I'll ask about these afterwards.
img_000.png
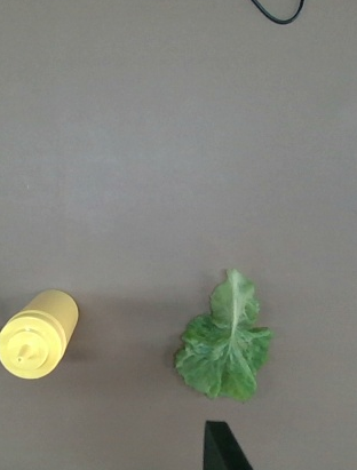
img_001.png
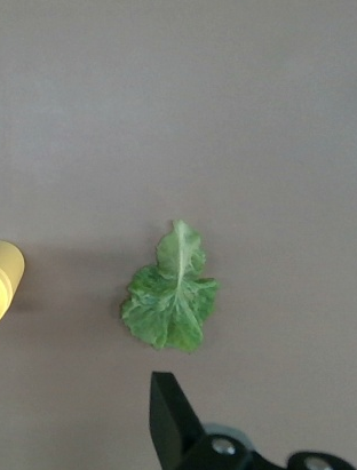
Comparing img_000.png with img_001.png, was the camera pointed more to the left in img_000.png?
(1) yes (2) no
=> 1
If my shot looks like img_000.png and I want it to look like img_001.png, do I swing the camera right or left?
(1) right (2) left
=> 1
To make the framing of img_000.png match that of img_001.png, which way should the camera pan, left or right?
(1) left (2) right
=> 2
